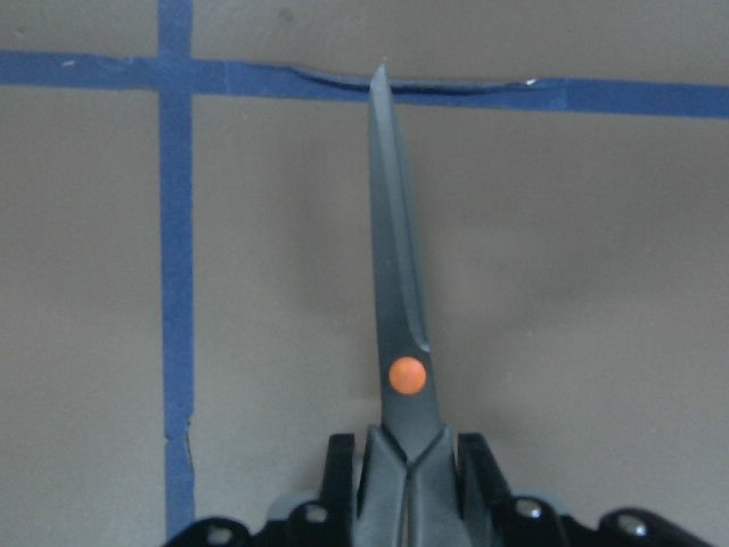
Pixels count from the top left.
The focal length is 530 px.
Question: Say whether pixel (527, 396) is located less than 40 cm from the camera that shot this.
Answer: Yep

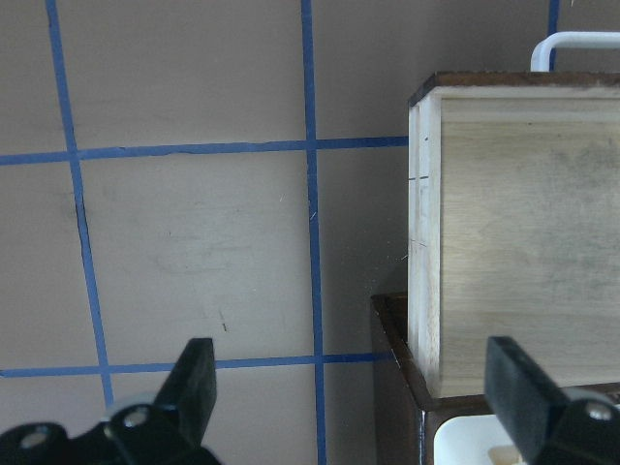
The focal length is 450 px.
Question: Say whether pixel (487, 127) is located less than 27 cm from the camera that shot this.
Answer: Nope

